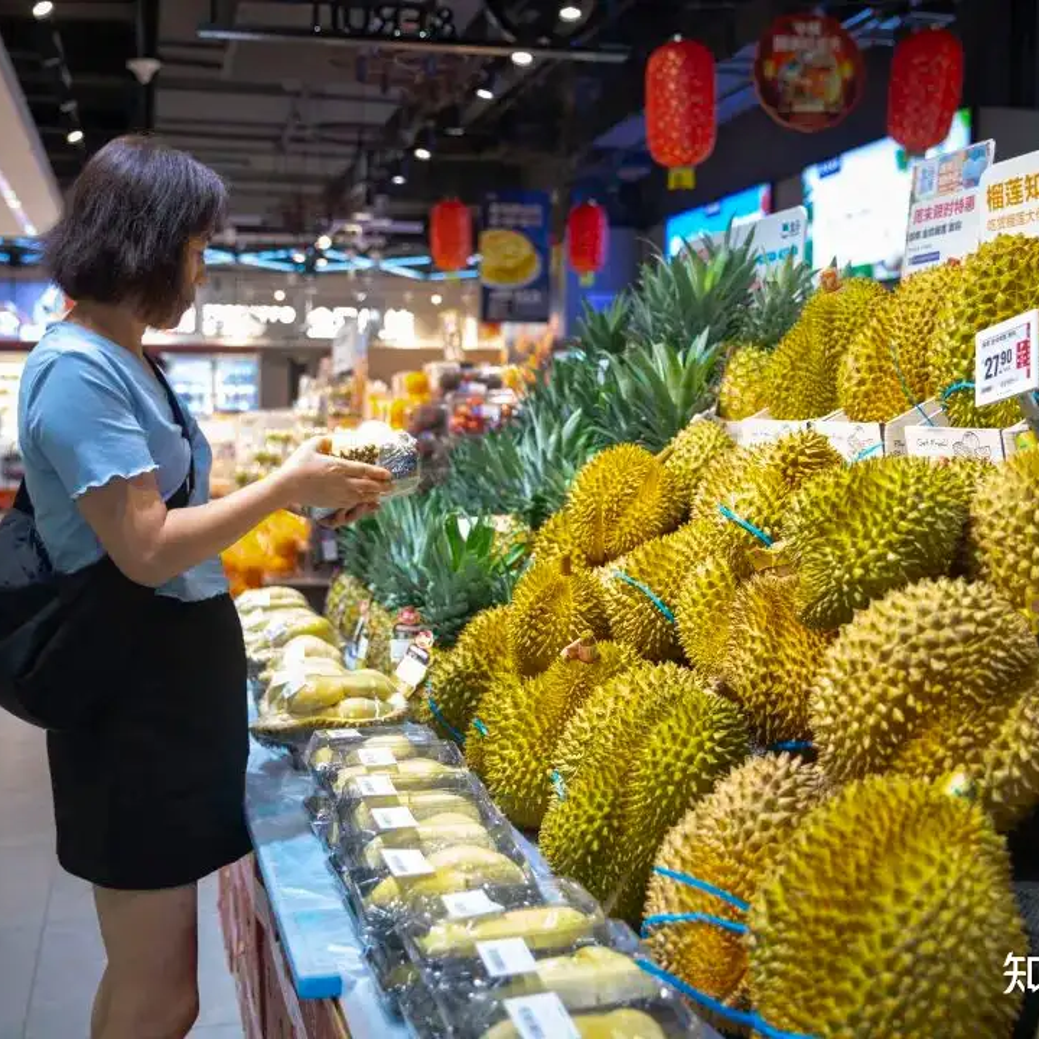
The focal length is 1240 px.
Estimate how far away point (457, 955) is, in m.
1.473
